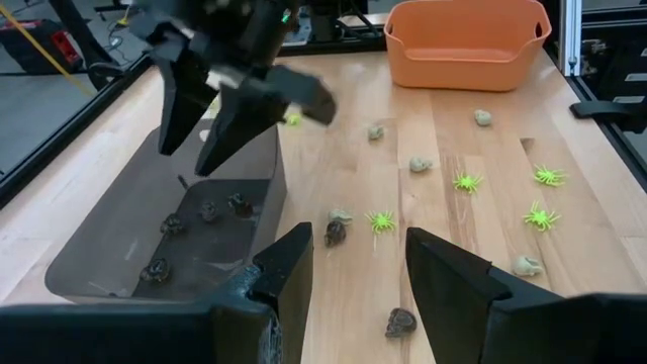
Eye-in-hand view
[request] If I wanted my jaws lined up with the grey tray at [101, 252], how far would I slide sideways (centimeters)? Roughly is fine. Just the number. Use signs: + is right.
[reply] -20
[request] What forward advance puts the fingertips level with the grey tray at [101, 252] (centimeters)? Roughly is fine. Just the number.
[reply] 14
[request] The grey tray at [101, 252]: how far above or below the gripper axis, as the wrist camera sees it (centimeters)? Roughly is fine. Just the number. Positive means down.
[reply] 9
